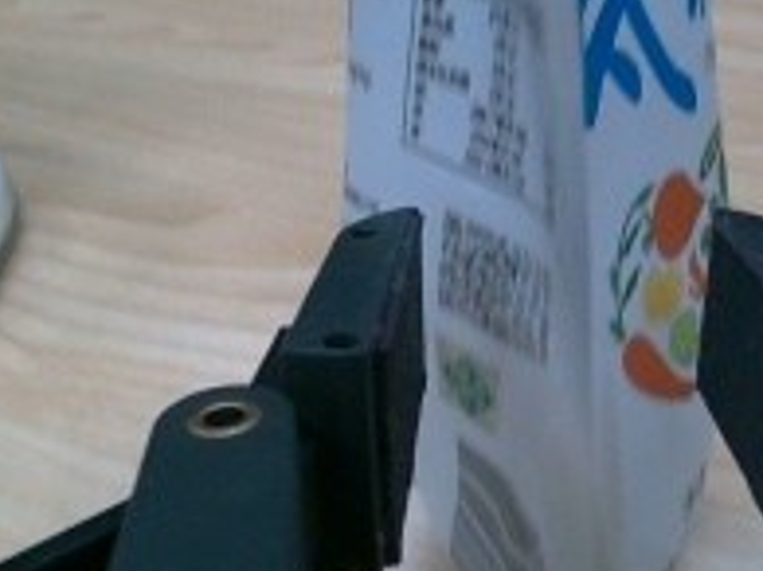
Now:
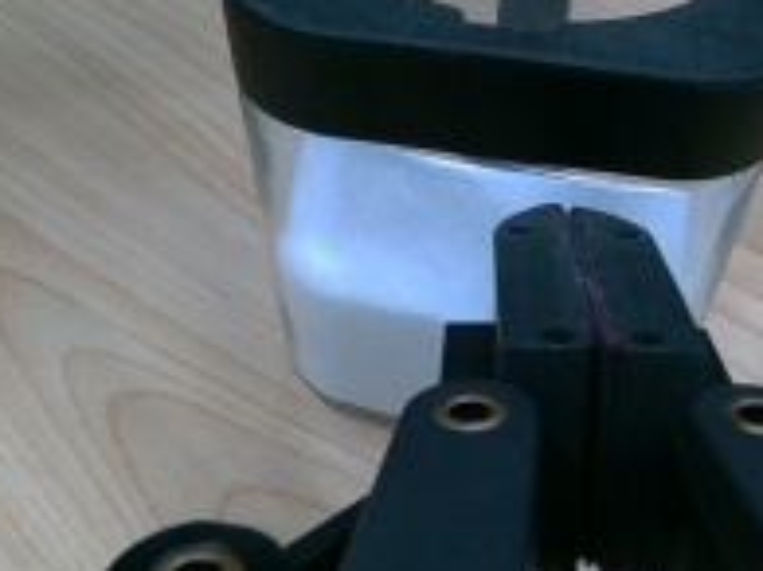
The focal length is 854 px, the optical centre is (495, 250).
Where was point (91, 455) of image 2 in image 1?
out of view
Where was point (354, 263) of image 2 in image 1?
out of view
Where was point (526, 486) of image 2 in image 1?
on the gripper
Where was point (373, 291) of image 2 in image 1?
out of view
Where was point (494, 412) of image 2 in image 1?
on the gripper
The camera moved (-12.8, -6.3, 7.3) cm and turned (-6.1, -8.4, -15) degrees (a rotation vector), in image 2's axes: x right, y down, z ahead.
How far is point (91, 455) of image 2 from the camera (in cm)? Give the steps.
Same point in image 1: out of view, so can't triangulate
Depth by eye ≈ 14.4 cm
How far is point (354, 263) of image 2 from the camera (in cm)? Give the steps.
Same point in image 1: out of view, so can't triangulate
Depth by eye ≈ 12.5 cm
